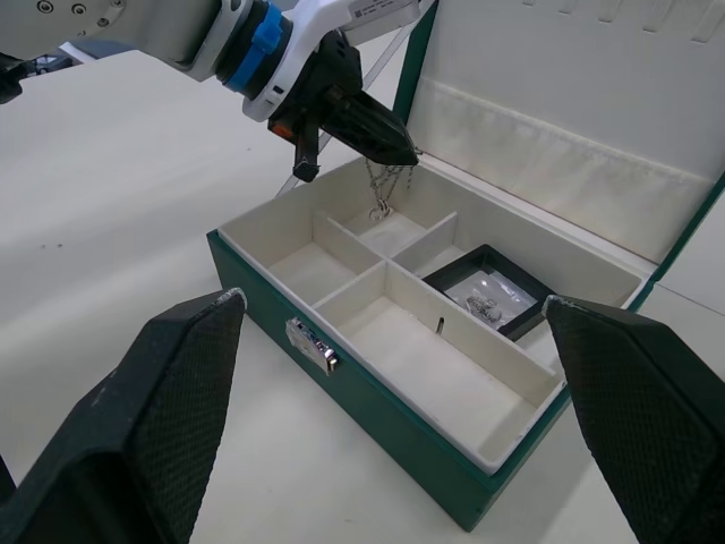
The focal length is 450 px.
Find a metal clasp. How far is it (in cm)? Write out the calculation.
Location: (303, 339)
Opposite edges: (286, 323), (335, 367)
Apparent size = sqrt((335 - 286)^2 + (367 - 323)^2) = 66 px
True size ≈ 3.7 cm
Distance from the camera = focal length * true size / apparent size = 450 * 3.7 / 66 = 25.2 cm
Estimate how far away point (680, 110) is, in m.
0.249
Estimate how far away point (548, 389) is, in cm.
24.5
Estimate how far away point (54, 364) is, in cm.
28.4
